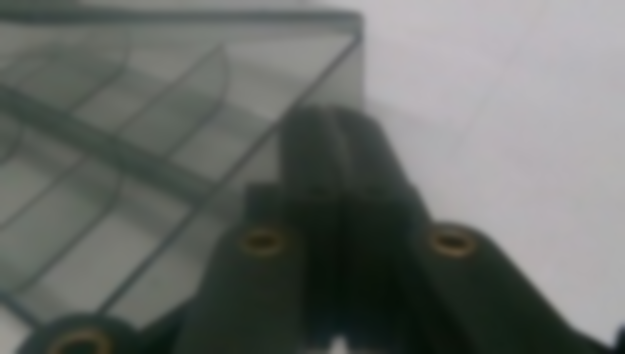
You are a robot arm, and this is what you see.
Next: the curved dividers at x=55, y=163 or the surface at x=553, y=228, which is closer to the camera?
surface at x=553, y=228
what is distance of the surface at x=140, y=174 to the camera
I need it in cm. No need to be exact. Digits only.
20
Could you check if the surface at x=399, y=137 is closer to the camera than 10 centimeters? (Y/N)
N
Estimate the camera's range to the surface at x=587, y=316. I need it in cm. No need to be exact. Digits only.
15
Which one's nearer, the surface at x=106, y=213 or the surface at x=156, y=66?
surface at x=106, y=213
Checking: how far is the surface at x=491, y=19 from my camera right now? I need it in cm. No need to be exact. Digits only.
25
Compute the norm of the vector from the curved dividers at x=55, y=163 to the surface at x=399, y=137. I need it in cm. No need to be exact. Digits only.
13
